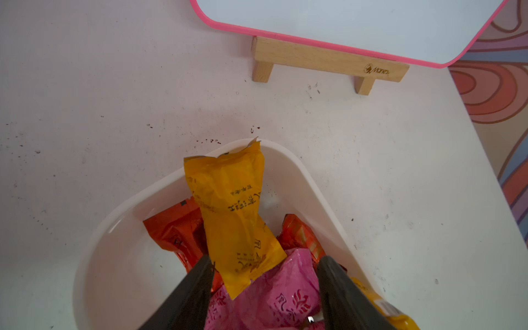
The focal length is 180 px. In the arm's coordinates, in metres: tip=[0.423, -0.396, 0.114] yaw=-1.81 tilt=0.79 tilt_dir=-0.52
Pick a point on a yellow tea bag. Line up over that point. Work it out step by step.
Yellow tea bag: at (231, 217)
Where the gripper would land: (250, 254)
Gap right in the image ≈ -0.015 m
Gap up in the image ≈ 0.024 m
Image right, in the arm's axes = (cos(yaw), sin(yaw)) = (cos(-1.81), sin(-1.81)) = (-0.237, -0.972)
Image up, in the arm's axes = (-sin(yaw), cos(yaw)) = (0.972, -0.237)
Move = gap right × image right + gap up × image up = -0.015 × (-0.237, -0.972) + 0.024 × (0.972, -0.237) = (0.027, 0.009) m
New position = tip + move = (0.423, -0.396) + (0.027, 0.009) = (0.450, -0.387) m
Length of the move = √(0.027² + 0.009²) = 0.028 m
Lined up to begin with (within 0.02 m)? 0.028 ≥ 0.02, so no
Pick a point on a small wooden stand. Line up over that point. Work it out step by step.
Small wooden stand: at (329, 61)
Where the gripper would land: (250, 254)
Gap right in the image ≈ 0.084 m
Gap up in the image ≈ 0.176 m
Image right, in the arm's axes = (cos(yaw), sin(yaw)) = (cos(-1.81), sin(-1.81)) = (-0.237, -0.972)
Image up, in the arm's axes = (-sin(yaw), cos(yaw)) = (0.972, -0.237)
Move = gap right × image right + gap up × image up = 0.084 × (-0.237, -0.972) + 0.176 × (0.972, -0.237) = (0.151, -0.123) m
New position = tip + move = (0.423, -0.396) + (0.151, -0.123) = (0.574, -0.519) m
Length of the move = √(0.151² + (-0.123)²) = 0.195 m
Lined up to begin with (within 0.02 m)? 0.195 ≥ 0.02, so no
